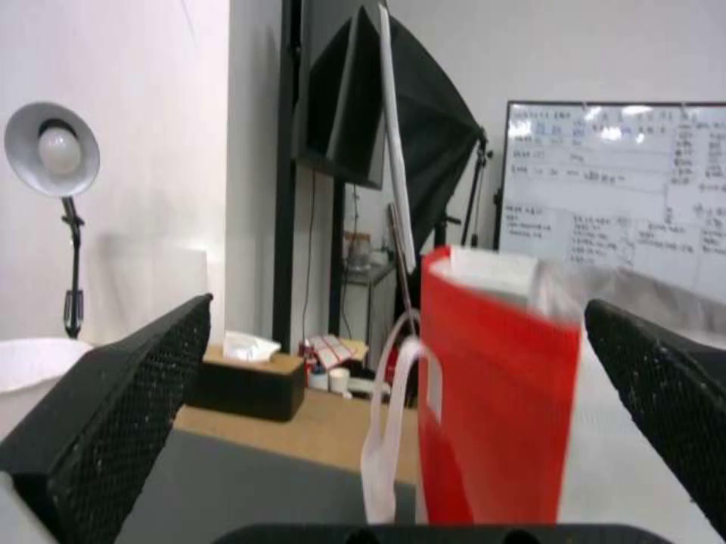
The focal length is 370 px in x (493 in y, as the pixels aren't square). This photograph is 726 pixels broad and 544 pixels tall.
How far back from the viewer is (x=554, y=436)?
13.2 cm

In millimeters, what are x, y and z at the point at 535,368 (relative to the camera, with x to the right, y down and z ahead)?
(64, 26, 136)

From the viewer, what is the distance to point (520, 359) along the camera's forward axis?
0.14 m

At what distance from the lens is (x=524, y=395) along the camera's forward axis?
0.466ft

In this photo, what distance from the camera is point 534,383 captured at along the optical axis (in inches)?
5.41

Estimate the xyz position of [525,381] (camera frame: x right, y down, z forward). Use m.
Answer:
(0.063, 0.031, 0.141)

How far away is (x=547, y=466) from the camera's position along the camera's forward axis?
136 millimetres

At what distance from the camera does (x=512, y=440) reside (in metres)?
0.15

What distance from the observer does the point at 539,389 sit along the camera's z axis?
136 millimetres

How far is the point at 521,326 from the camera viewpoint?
0.14 m

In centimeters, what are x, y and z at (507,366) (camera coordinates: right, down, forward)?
(5.9, 2.8, 14.9)

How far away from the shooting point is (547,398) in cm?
13.3
